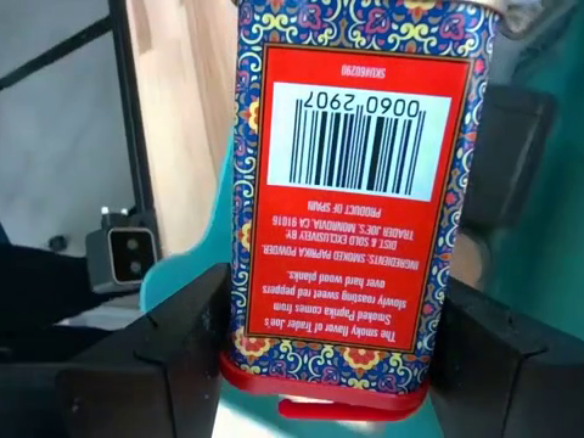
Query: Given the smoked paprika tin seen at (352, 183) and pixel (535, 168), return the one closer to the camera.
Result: The smoked paprika tin seen at (352, 183).
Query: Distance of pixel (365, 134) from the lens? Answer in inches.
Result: Around 2.9in.
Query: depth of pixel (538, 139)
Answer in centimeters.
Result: Around 16.2cm.
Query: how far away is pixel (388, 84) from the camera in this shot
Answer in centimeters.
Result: Around 7.0cm.
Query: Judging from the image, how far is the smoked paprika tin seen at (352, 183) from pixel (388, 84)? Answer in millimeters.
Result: Around 19mm.
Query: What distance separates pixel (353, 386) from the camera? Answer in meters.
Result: Around 0.086m.
